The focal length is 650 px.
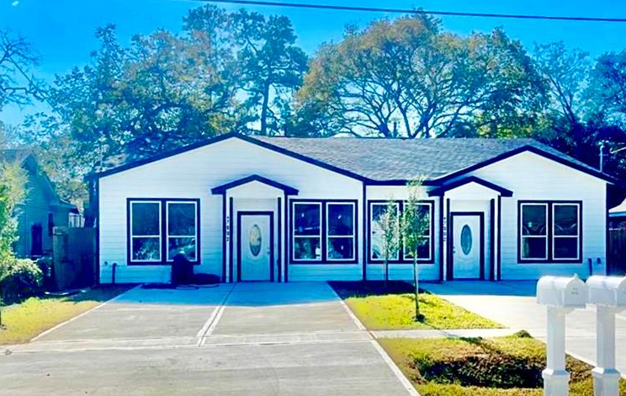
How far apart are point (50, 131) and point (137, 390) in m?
34.8

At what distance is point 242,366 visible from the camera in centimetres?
826

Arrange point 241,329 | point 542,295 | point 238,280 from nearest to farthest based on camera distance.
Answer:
point 542,295 → point 241,329 → point 238,280

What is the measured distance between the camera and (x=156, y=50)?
4009 centimetres

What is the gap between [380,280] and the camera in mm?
19659

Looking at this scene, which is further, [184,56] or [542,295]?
[184,56]

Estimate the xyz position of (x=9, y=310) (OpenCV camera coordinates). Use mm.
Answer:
(-6464, 2398, 14022)

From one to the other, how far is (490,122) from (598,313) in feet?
113

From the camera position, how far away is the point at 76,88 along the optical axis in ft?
122

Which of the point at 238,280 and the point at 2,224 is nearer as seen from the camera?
the point at 2,224

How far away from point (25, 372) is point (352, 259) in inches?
497

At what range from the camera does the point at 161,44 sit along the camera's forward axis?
40214 mm

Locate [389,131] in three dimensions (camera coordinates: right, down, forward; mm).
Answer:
(4812, -4172, 40397)

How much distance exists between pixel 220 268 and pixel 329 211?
3.70m

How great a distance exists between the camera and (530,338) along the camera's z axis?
9.82 metres

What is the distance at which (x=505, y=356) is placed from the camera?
848cm

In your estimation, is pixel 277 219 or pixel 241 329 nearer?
pixel 241 329

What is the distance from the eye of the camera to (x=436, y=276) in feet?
65.4

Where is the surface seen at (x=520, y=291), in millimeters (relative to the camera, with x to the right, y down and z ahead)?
(5367, 2427, 16582)

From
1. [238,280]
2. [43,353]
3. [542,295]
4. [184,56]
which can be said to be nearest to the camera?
[542,295]

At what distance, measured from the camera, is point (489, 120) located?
39056mm

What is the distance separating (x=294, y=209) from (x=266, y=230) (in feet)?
3.54

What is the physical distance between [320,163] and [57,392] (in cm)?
1343
